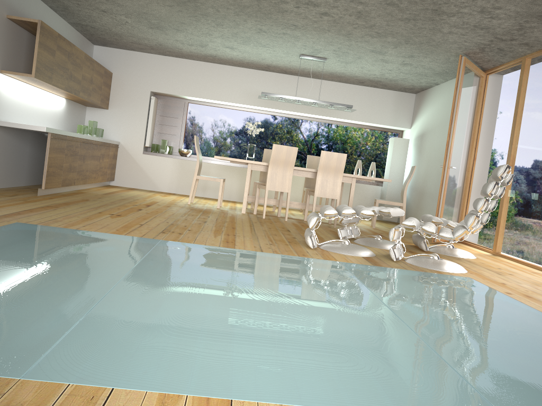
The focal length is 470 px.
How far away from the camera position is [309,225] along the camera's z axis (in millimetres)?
4214

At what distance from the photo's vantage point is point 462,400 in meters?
1.53

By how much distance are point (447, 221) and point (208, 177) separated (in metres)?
3.39

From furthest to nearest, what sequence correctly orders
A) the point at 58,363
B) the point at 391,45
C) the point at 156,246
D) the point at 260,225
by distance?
the point at 391,45
the point at 260,225
the point at 156,246
the point at 58,363

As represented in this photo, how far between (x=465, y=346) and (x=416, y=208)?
6203 mm

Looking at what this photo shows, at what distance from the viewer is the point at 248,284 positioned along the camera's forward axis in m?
2.67

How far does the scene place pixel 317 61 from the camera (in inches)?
283

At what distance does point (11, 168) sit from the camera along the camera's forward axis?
233 inches

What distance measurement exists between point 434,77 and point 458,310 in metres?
5.44

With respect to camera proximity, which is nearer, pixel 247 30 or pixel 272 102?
pixel 247 30

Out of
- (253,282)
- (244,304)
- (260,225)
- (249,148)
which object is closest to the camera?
(244,304)

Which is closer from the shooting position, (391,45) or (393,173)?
(391,45)

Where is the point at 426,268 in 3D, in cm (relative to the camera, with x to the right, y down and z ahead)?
(134, 69, 406)

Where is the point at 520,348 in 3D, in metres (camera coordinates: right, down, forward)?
(1.15, 0.74, 2.17)

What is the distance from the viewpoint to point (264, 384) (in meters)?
1.45

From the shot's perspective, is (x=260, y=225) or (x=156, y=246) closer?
(x=156, y=246)

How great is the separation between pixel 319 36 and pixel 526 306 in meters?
4.16

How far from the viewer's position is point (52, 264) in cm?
253

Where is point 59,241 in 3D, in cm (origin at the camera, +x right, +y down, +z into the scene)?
(-141, 35, 313)

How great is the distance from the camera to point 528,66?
562 cm

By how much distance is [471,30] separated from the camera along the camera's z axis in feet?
16.7

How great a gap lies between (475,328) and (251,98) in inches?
268

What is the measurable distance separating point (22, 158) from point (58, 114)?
4.08ft
